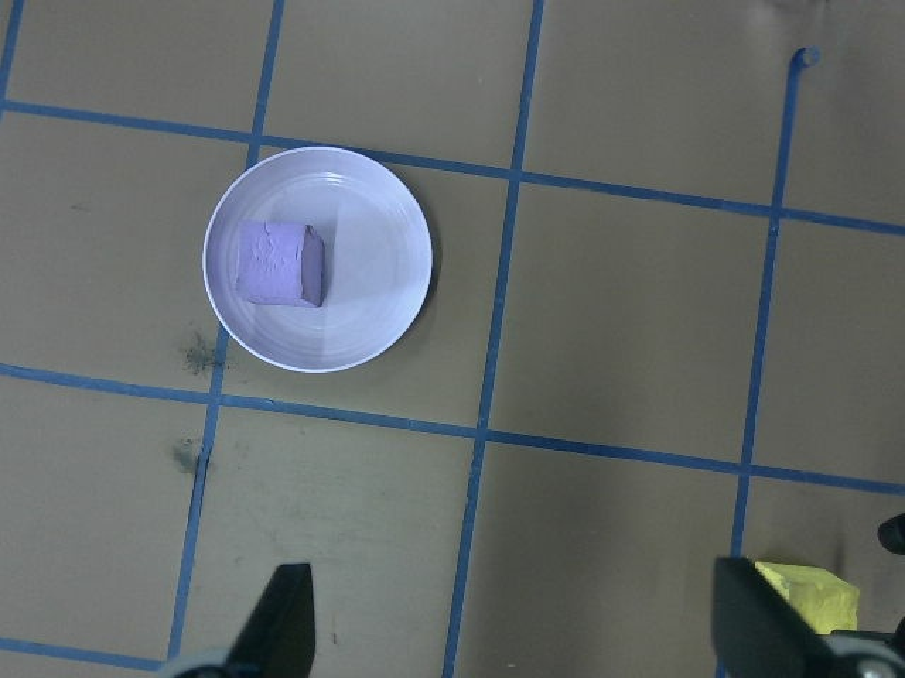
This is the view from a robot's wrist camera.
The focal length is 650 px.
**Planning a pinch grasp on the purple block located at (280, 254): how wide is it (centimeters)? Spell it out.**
Seven centimetres

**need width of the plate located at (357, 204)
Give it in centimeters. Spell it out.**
Twenty centimetres

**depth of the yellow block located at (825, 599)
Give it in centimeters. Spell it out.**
Fifty-three centimetres

